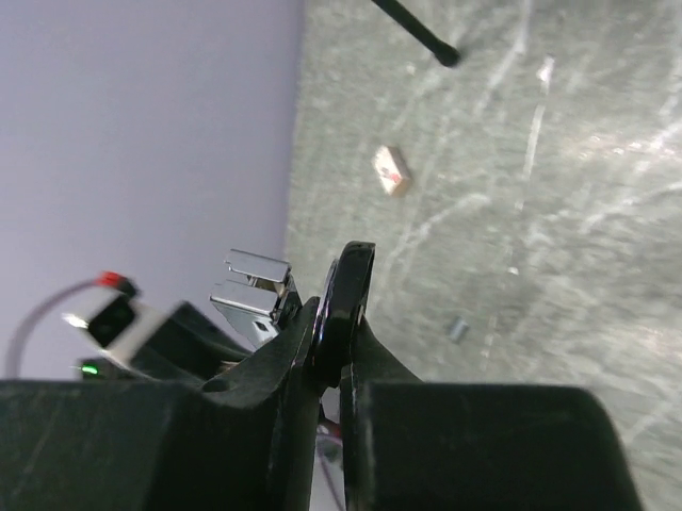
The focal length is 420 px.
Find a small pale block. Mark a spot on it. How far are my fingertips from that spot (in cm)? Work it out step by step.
Where the fingertips would meet: pixel (333, 305), depth ≈ 14.9 cm
Small pale block: pixel (391, 169), depth ≈ 48.1 cm
Forward = object depth - fingertip depth = 48.1 - 14.9 = 33.2 cm
Right of the fingertips ≈ 5.4 cm
Down from the fingertips ≈ -11.4 cm
Straight-line distance = √(forward² + right² + down²) = √(33.2² + 5.4² + (-11.4)²) = 35.5 cm
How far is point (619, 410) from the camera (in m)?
0.286
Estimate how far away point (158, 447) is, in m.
0.030
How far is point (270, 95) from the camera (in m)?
0.760
